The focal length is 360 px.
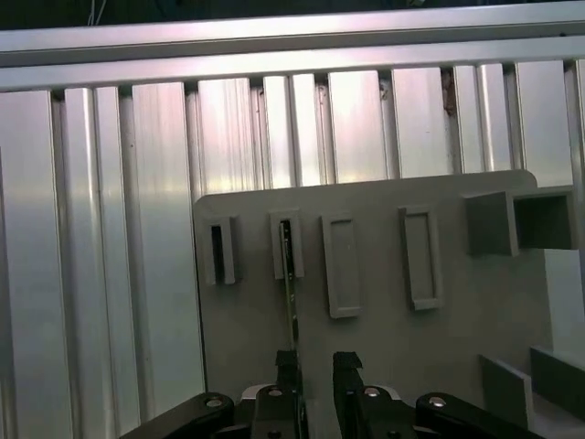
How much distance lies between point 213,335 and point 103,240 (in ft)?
0.284

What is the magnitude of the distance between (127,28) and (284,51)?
0.315ft

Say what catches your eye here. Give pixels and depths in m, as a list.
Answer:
- tray [384,339]: 0.212 m

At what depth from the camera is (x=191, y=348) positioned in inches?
8.43

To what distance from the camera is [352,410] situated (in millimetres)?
113

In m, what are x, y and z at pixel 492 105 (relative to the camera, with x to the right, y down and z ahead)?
(0.126, -0.075, 0.225)

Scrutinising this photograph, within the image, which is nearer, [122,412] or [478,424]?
[478,424]

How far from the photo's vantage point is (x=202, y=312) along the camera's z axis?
21.1cm

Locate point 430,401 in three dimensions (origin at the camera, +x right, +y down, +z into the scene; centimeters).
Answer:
(4.1, 5.2, 10.5)

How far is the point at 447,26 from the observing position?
224 millimetres

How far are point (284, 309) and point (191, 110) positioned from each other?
0.134m

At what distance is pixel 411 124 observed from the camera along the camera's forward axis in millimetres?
223

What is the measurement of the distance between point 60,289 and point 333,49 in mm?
219

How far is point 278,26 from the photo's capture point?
0.220 meters

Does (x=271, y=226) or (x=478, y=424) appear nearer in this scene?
(x=478, y=424)

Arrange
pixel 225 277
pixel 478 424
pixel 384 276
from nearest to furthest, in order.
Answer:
pixel 478 424
pixel 225 277
pixel 384 276

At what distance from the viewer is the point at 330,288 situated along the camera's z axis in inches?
7.93

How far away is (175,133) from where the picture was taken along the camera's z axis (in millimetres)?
219
